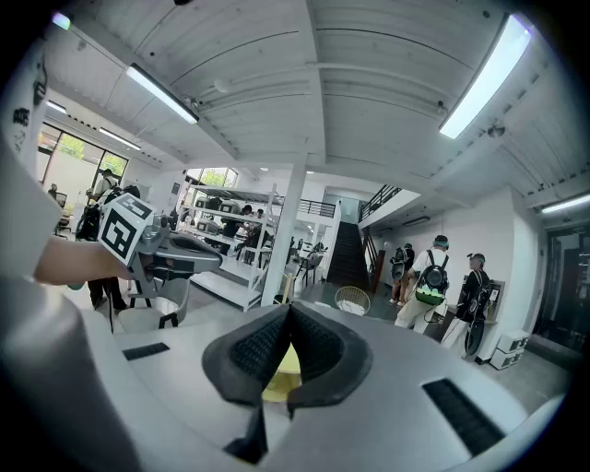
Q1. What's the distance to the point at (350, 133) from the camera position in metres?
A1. 1.58 metres, roughly.

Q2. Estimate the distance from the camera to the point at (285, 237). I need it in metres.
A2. Roughly 2.26 metres.

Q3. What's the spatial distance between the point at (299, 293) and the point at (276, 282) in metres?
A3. They're about 0.64 metres apart.

